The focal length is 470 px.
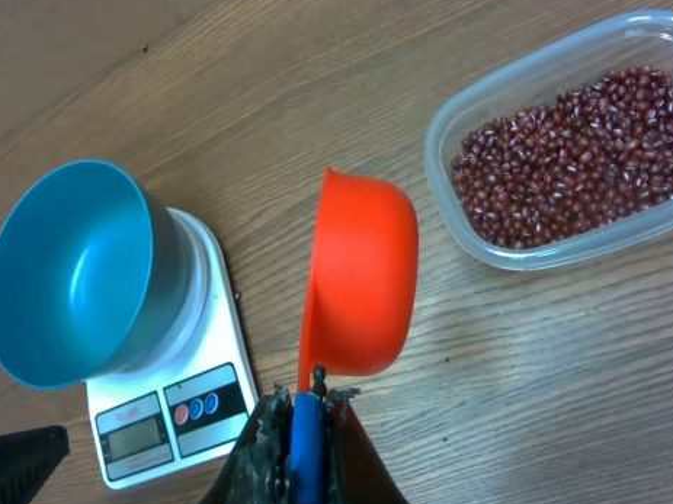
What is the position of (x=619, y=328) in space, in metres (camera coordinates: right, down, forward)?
(0.173, 0.047, 0.294)

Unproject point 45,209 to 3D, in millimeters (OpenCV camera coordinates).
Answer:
(-236, -34, 371)

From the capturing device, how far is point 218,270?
0.38 m

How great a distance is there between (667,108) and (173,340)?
362mm

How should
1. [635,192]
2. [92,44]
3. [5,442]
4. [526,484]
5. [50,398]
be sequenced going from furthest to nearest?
1. [92,44]
2. [50,398]
3. [526,484]
4. [635,192]
5. [5,442]

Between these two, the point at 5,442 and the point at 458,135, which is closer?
the point at 5,442

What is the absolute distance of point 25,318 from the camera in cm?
37.0

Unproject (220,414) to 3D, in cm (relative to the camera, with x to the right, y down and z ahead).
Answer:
(-8.8, 12.3, 35.4)

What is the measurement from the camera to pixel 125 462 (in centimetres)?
37.5

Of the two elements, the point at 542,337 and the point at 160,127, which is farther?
the point at 160,127

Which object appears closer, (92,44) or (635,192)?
(635,192)

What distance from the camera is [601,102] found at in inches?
11.45

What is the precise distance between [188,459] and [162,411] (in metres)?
0.04

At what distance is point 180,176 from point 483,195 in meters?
0.29

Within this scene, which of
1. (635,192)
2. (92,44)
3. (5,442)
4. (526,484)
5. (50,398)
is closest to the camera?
(5,442)

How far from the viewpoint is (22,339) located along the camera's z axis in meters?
0.36

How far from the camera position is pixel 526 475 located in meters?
0.29

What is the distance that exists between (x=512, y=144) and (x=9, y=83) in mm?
539

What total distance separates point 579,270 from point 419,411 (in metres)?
0.14

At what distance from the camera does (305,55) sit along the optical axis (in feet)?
1.42

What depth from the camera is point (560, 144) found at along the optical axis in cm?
28.9

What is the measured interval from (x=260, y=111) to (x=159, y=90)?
13.7 centimetres

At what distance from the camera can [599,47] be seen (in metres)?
0.28
